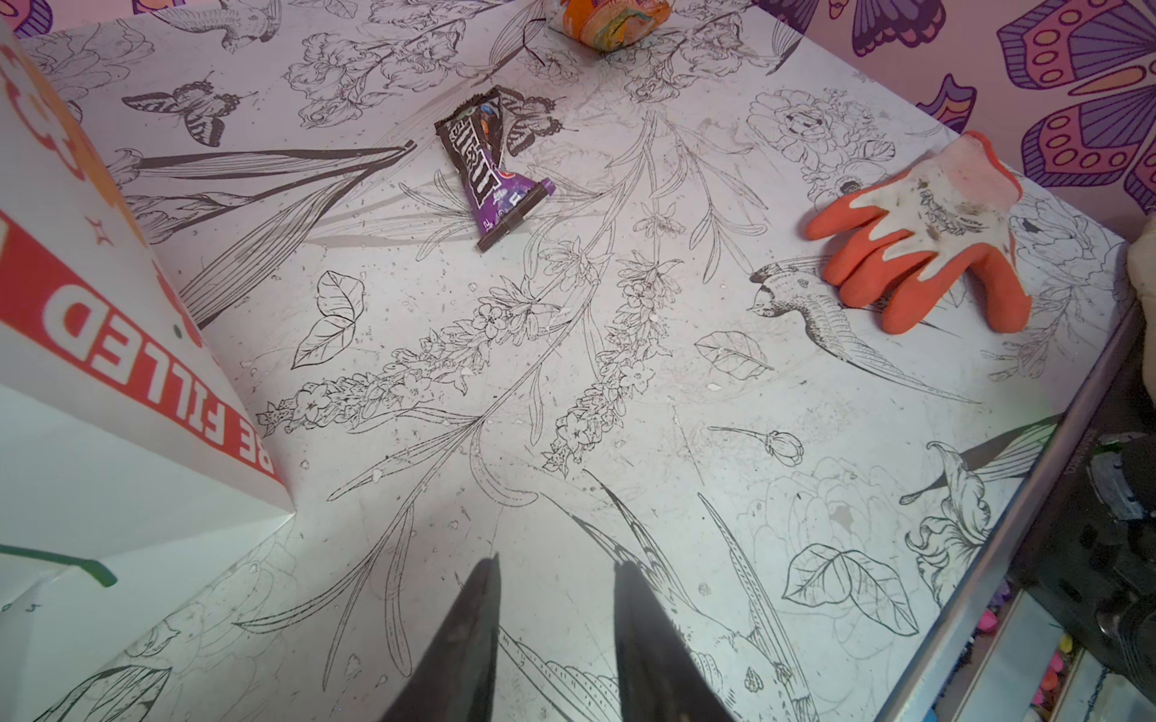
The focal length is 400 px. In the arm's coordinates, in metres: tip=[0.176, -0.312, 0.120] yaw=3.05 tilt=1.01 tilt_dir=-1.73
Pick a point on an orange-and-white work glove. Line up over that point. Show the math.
Orange-and-white work glove: at (929, 219)
Spot straight below the gripper: (532, 597)
Error right in the picture: about 0.297 m
Error up in the picture: about 0.237 m
Picture right, in the arm's axes = (cos(yaw), sin(yaw)) = (cos(3.05), sin(3.05)) = (-0.996, 0.091)
Picture up, in the arm's axes = (-sin(yaw), cos(yaw)) = (-0.091, -0.996)
Move = error right * picture right + error up * picture up = 0.297 * (-0.996, 0.091) + 0.237 * (-0.091, -0.996) = (-0.317, -0.209) m
New position = tip + move = (0.176, -0.312) + (-0.317, -0.209) = (-0.141, -0.521) m
Length of the move = sqrt((-0.317)^2 + (-0.209)^2) = 0.380 m
Lined up before moving (within 0.02 m)? 0.380 >= 0.02, so no
